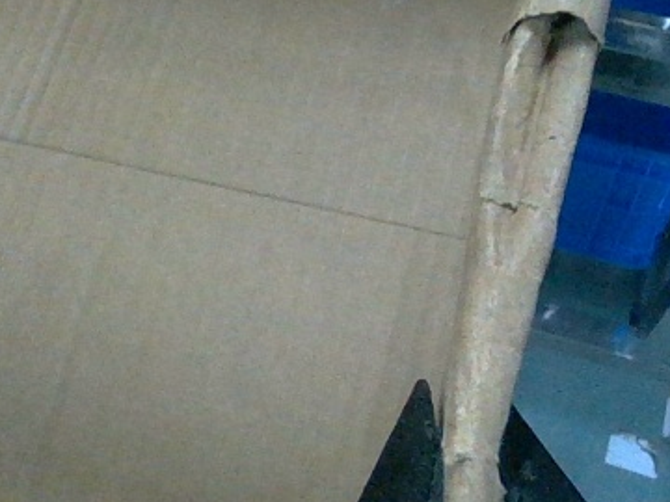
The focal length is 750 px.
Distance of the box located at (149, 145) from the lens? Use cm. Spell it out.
twenty-nine centimetres
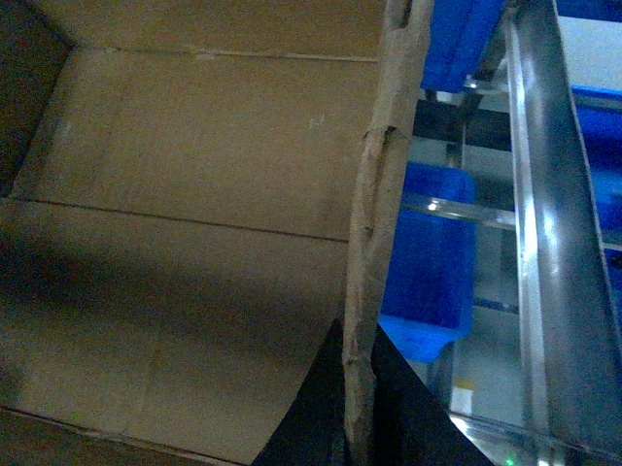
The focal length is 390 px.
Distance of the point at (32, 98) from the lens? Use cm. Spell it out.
thirty-two centimetres
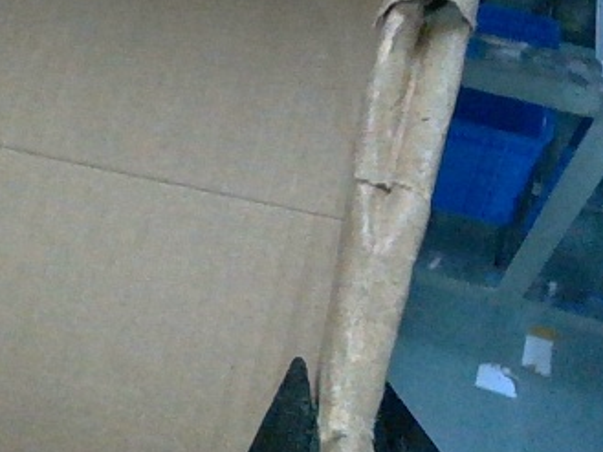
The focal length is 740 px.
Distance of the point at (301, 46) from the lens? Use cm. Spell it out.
twenty-nine centimetres
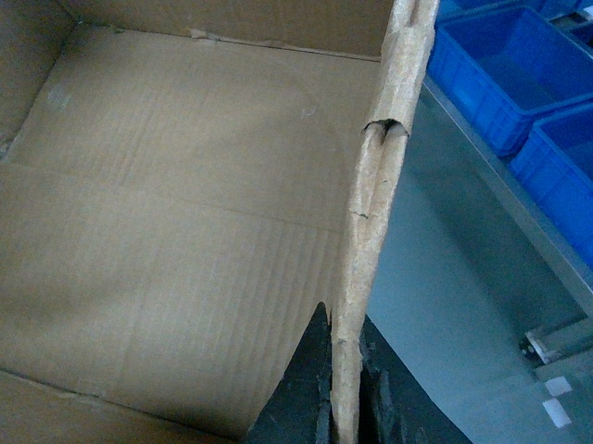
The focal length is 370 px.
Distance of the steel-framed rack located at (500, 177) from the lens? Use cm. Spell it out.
one hundred one centimetres
